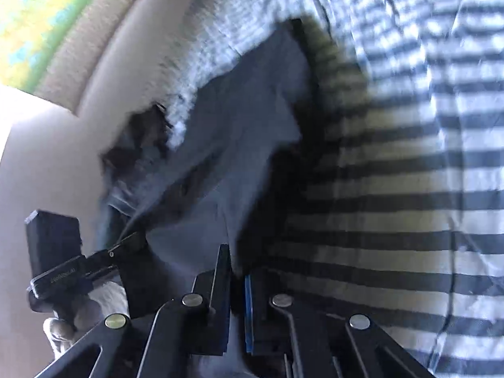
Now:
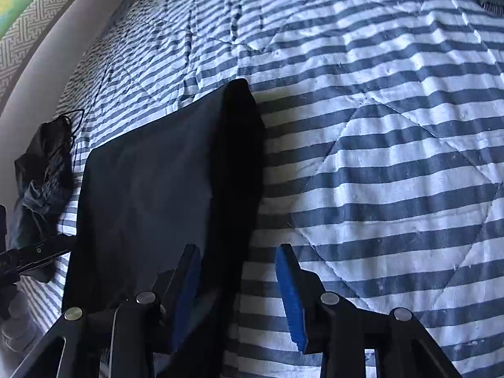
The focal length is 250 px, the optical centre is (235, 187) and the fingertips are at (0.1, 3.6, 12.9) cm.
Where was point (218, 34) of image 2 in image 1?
[369, 8]
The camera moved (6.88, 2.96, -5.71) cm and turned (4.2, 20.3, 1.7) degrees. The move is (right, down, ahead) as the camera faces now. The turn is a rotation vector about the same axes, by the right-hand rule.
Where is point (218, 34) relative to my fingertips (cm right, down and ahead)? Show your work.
In image 1: (369, 8)
Lens distortion: too large to triangulate
Depth ≈ 24.3 cm
Right of the camera ≈ -1.9 cm
Down from the camera ≈ -17.2 cm
Offset = (right, down, depth) - fingertips = (-1.9, -17.2, 24.3) - (0.1, 3.6, 12.9) = (-2.0, -20.8, 11.4) cm
If I closed now, would that point be between the fingertips? no
